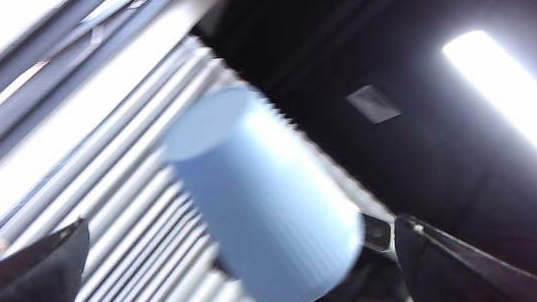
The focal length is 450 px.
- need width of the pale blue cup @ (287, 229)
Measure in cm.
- 7.5 cm.
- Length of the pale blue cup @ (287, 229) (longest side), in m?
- 0.130 m.
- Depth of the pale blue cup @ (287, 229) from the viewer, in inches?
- 9.1 in.
